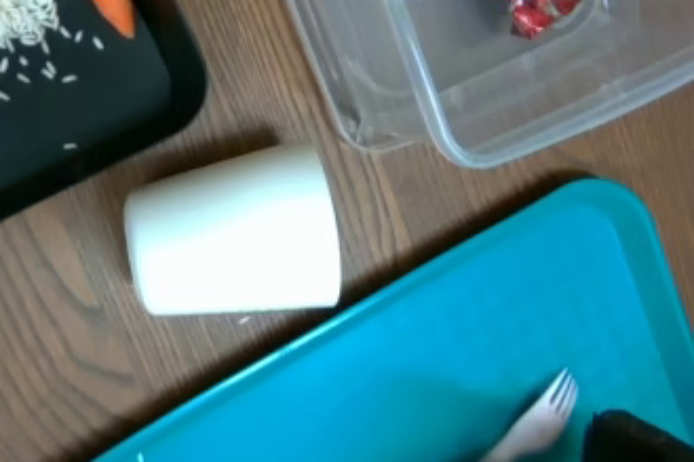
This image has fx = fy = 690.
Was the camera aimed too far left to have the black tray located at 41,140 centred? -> no
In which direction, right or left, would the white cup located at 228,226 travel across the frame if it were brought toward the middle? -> right
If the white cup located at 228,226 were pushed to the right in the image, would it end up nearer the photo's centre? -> yes
